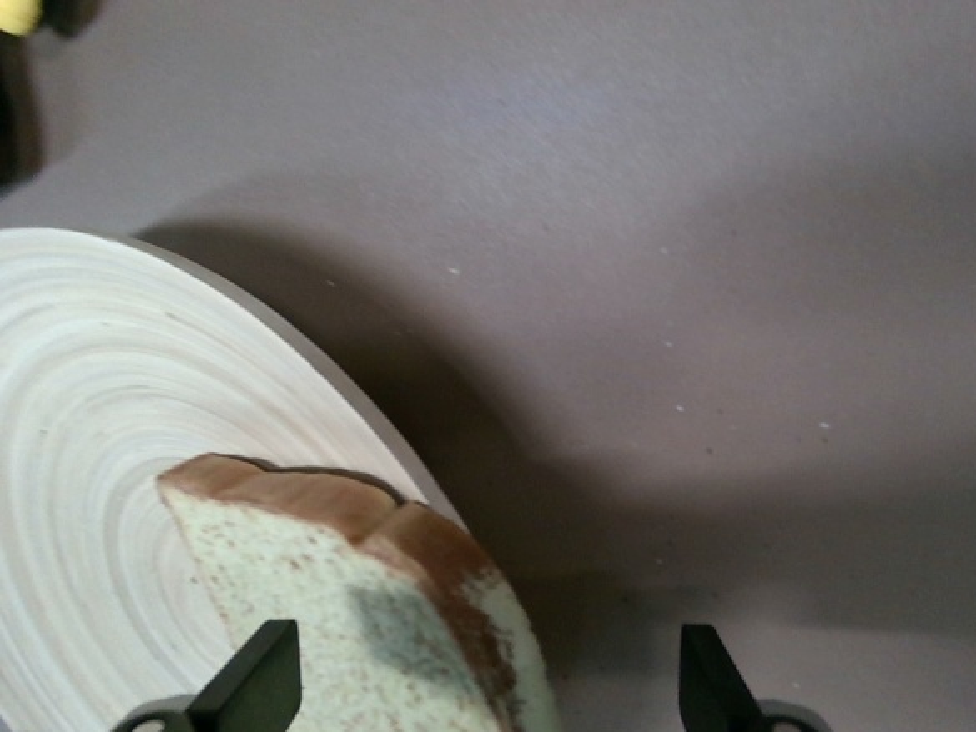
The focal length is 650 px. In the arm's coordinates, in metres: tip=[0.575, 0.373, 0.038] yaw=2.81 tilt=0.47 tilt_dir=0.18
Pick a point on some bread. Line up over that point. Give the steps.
Bread: pixel (427, 704)
Where the gripper would land: (495, 637)
Gap right in the picture: about -0.009 m
Gap up in the picture: about -0.008 m
Picture right, in the arm's axes = (cos(yaw), sin(yaw)) = (cos(2.81), sin(2.81)) = (-0.946, 0.326)
Picture up, in the arm's axes = (-sin(yaw), cos(yaw)) = (-0.326, -0.946)
Move = gap right * picture right + gap up * picture up = -0.009 * (-0.946, 0.326) + (-0.008) * (-0.326, -0.946) = (0.011, 0.005) m
Goal = tip + move = (0.575, 0.373) + (0.011, 0.005) = (0.586, 0.378) m
Length of the move = sqrt(0.011^2 + 0.005^2) = 0.012 m
Lined up to begin with (within 0.02 m)? 0.012 < 0.02, so yes
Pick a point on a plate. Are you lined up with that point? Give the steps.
Plate: pixel (142, 366)
Where the gripper would land: (495, 637)
Gap right in the picture: about -0.137 m
Gap up in the picture: about 0.053 m
Picture right, in the arm's axes = (cos(yaw), sin(yaw)) = (cos(2.81), sin(2.81)) = (-0.946, 0.326)
Picture up, in the arm's axes = (-sin(yaw), cos(yaw)) = (-0.326, -0.946)
Move = gap right * picture right + gap up * picture up = -0.137 * (-0.946, 0.326) + 0.053 * (-0.326, -0.946) = (0.112, -0.095) m
Goal = tip + move = (0.575, 0.373) + (0.112, -0.095) = (0.687, 0.278) m
Length of the move = sqrt(0.112^2 + (-0.095)^2) = 0.147 m
Lined up (within 0.02 m)? 0.147 >= 0.02, so no
